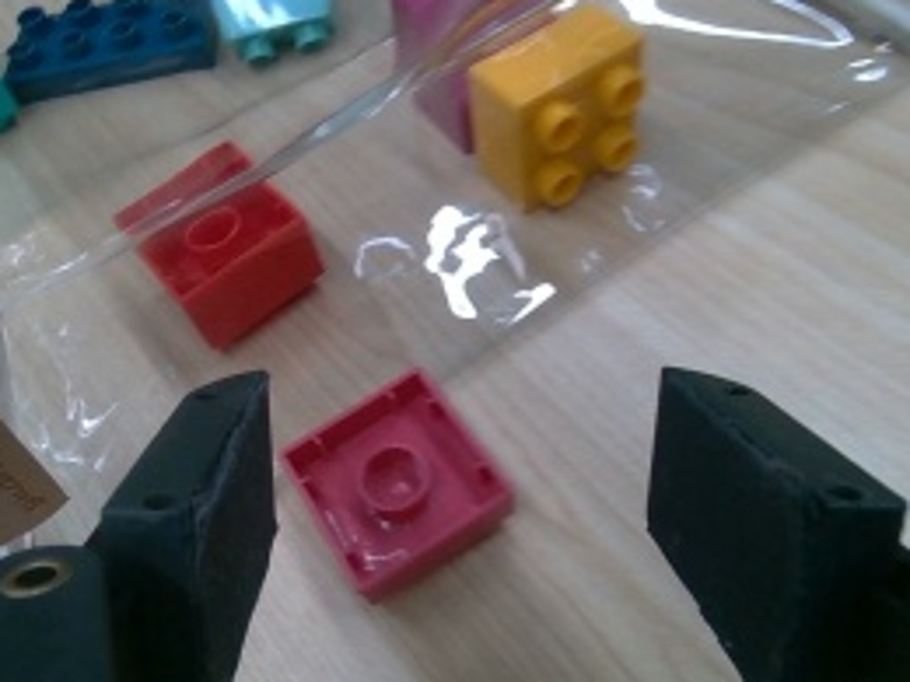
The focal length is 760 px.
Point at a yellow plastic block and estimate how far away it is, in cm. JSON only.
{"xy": [561, 85], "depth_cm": 15.1}
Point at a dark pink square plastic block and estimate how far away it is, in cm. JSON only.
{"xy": [407, 491], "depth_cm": 13.9}
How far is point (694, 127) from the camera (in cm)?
18.1
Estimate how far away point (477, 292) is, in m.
0.17
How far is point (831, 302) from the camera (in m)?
0.15
